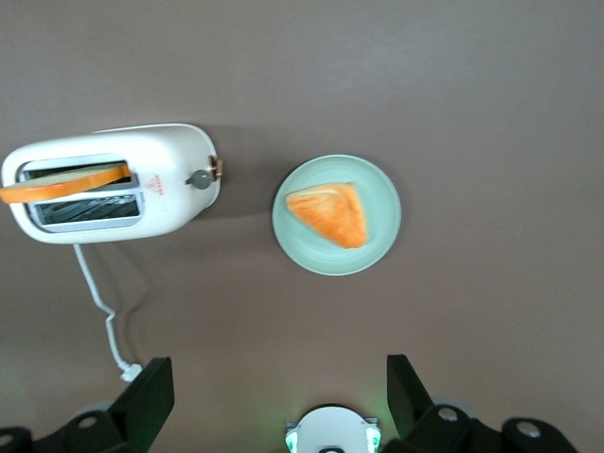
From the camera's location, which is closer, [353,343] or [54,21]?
[54,21]

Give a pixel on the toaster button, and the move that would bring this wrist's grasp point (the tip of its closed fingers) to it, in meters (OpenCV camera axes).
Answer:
(199, 178), offset (-0.119, -0.112, 0.285)

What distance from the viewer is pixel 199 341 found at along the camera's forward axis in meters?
0.68

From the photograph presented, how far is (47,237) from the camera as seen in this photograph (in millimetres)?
452

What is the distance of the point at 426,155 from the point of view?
1.841ft

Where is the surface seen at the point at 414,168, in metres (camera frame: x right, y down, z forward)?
(0.170, -0.092, 0.568)

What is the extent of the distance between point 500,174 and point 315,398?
528 millimetres

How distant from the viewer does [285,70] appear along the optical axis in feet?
1.74

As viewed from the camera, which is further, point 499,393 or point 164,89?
point 499,393

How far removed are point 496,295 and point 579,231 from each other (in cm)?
16.7

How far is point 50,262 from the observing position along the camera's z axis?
25.10 inches

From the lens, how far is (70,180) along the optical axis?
0.37 meters

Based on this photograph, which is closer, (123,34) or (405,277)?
(123,34)

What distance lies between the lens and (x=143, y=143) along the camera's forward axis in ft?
1.36

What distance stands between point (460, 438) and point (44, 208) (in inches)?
20.30

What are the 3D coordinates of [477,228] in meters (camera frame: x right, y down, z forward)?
(0.281, 0.003, 0.595)

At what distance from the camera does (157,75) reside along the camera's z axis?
538mm

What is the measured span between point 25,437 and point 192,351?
25.01 inches
